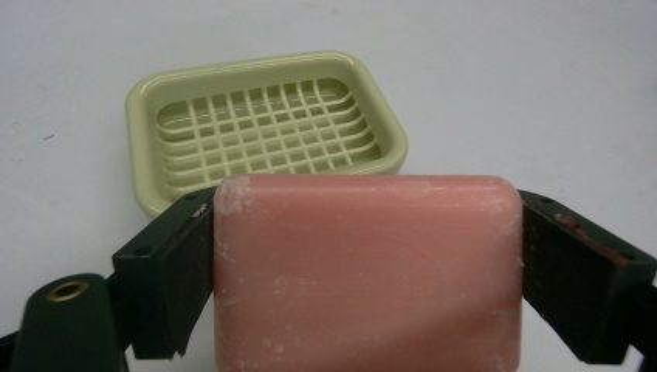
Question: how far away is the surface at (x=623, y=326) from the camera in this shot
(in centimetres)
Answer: 6

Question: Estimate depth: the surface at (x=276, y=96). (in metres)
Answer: 0.19

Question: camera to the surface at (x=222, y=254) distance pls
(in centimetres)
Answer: 8

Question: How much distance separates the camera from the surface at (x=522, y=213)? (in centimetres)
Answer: 8

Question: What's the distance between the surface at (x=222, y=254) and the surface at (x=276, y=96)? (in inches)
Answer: 5

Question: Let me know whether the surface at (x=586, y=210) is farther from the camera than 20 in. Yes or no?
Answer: No

